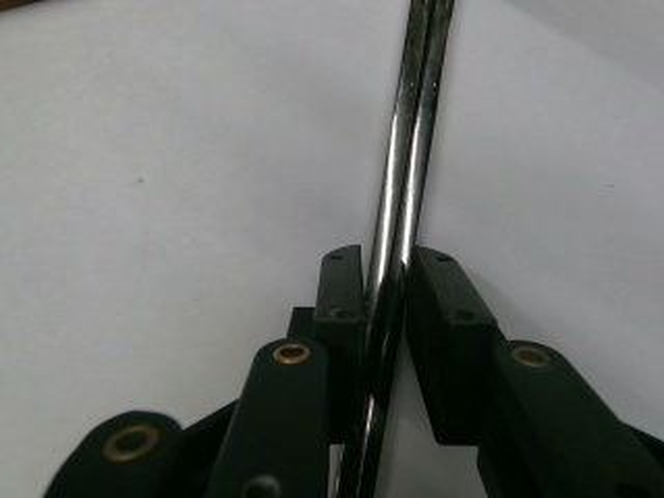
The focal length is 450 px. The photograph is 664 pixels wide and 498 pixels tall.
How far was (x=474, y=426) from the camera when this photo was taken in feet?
0.231

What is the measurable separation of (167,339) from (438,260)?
66 mm

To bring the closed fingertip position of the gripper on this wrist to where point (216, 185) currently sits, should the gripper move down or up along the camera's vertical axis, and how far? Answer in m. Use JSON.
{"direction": "up", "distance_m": 0.023}

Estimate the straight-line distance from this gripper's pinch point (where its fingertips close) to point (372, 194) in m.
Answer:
0.022

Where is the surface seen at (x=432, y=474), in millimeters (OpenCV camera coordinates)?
(24, 54, 106)

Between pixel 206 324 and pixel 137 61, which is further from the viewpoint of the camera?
pixel 137 61

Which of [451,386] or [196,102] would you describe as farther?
[196,102]

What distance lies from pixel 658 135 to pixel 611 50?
0.101 ft

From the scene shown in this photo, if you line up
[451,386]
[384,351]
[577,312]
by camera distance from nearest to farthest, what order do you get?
[451,386] < [384,351] < [577,312]

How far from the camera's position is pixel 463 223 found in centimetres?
11.9

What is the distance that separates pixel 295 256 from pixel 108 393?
0.054 meters

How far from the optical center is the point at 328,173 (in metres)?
0.122

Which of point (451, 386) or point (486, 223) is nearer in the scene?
point (451, 386)

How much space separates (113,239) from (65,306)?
0.019 metres

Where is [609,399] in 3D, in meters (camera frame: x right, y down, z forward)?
(0.067, 0.037, 0.108)

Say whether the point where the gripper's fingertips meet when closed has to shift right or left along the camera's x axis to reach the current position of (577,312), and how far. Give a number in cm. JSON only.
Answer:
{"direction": "right", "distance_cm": 5.2}

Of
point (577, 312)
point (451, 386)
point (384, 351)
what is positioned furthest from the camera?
point (577, 312)

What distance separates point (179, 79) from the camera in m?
0.128

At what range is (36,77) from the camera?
12.7cm

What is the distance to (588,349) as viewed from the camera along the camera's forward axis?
110mm

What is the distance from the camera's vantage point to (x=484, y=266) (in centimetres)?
11.6

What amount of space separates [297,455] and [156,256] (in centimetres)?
7.9

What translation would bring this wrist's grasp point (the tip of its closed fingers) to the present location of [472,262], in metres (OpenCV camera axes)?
(0.025, -0.003, 0.004)

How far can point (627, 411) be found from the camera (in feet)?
0.351

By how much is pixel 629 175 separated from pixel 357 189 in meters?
0.076

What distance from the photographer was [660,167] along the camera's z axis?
0.124 meters

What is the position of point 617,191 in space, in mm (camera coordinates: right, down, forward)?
(79, -16, 122)
